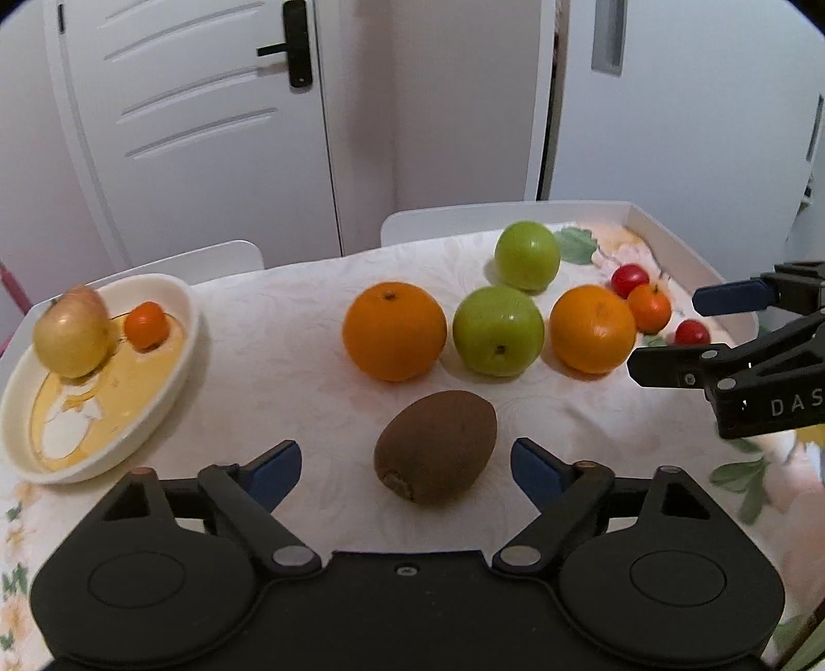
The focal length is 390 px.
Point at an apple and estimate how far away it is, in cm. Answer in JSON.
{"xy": [496, 324], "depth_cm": 20.3}
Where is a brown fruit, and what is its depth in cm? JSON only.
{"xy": [436, 446], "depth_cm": 16.2}
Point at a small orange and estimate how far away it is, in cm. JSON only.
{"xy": [147, 324], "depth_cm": 23.2}
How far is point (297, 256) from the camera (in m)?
1.240
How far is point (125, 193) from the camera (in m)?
0.883
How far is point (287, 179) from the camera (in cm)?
103.4
